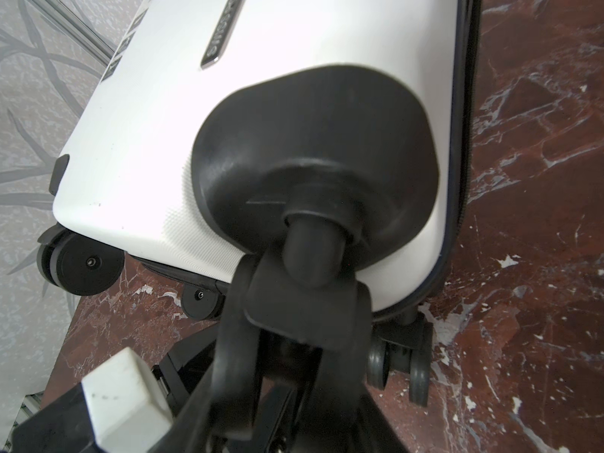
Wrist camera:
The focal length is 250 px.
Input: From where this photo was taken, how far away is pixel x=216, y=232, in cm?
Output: 10.5 centimeters
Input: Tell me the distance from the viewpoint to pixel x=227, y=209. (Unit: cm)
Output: 9.3 centimeters
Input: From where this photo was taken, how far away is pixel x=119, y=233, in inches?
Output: 4.6 inches
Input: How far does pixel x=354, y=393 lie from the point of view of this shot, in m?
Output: 0.065 meters
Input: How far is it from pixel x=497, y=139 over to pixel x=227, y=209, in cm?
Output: 29.3 centimeters
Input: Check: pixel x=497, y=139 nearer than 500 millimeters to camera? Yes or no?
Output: Yes
